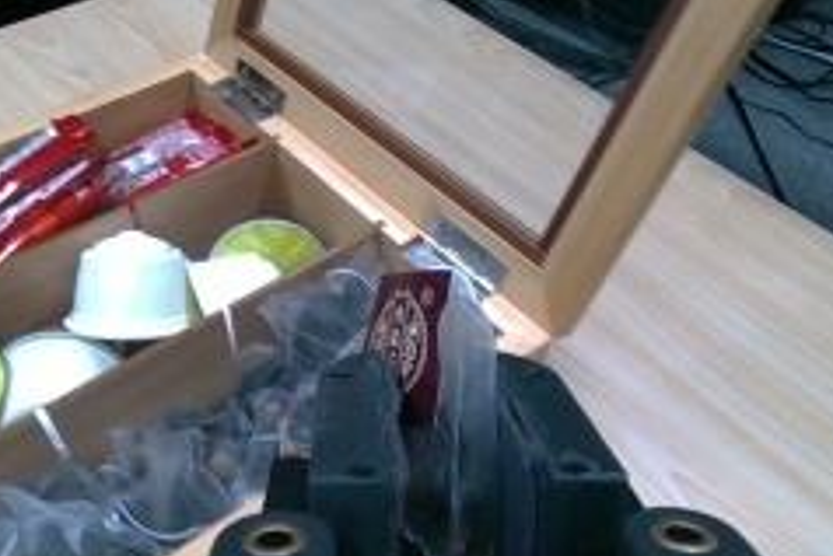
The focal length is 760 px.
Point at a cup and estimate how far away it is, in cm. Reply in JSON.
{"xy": [134, 298], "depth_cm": 27.5}
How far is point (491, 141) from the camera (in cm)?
27.9
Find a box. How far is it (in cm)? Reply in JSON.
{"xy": [435, 152], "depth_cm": 29.0}
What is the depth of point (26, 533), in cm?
22.3
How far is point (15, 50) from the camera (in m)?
0.49
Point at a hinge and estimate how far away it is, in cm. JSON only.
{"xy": [246, 89], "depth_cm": 34.4}
